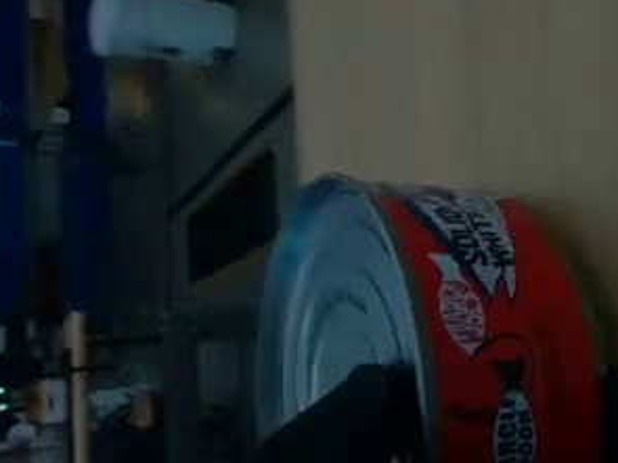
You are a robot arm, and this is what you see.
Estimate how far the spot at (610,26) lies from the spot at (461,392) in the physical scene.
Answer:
6.9 centimetres
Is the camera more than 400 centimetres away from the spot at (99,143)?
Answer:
nope
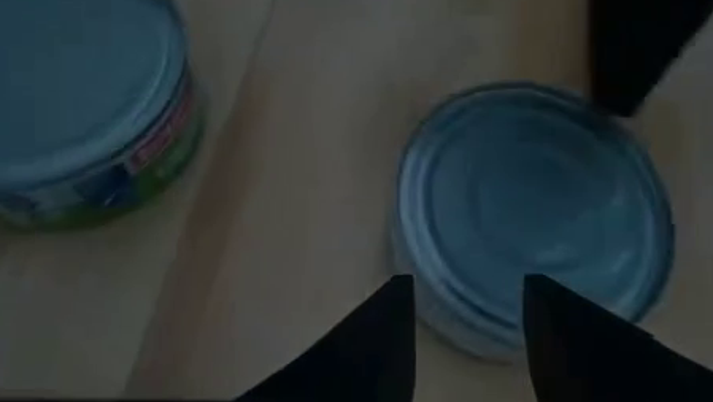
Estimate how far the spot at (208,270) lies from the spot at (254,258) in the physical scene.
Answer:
1.4 centimetres
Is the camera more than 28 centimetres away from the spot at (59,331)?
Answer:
nope
